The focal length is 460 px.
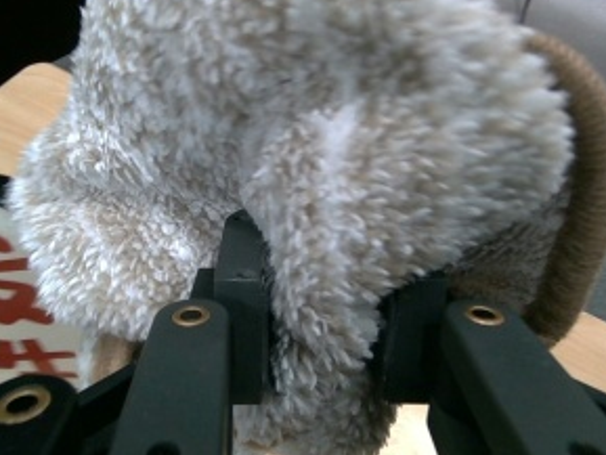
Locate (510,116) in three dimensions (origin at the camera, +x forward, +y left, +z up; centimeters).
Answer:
(6.6, -2.9, 1.6)

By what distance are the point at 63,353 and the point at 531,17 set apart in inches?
74.38

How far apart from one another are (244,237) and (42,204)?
0.045 m

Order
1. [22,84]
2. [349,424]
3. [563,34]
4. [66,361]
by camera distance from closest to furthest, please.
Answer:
1. [349,424]
2. [66,361]
3. [22,84]
4. [563,34]

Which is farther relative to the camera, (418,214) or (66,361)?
(66,361)

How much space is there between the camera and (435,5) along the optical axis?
0.065 meters

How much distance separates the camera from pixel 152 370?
0.189 ft

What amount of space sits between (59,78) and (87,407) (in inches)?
24.88

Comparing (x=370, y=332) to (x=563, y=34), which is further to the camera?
(x=563, y=34)

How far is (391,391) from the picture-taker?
8.0 cm

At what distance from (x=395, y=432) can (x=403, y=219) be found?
33.8cm

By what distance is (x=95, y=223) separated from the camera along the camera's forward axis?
0.301 feet

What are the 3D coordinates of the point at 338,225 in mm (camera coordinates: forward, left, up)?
(73, -6, 0)

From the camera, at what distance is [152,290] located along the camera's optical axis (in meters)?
0.090

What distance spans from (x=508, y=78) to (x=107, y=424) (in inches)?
2.94

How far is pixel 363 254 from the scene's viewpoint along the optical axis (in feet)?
0.239

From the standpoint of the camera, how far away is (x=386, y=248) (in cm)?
7.2

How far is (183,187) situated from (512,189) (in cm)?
5.9

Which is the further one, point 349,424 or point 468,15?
point 349,424

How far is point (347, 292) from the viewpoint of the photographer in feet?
0.243

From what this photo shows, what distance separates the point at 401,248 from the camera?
7.2 cm

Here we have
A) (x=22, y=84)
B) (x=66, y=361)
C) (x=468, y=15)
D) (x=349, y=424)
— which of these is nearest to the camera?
(x=468, y=15)

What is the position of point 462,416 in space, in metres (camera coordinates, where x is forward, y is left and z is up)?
(0.069, -0.023, -0.028)
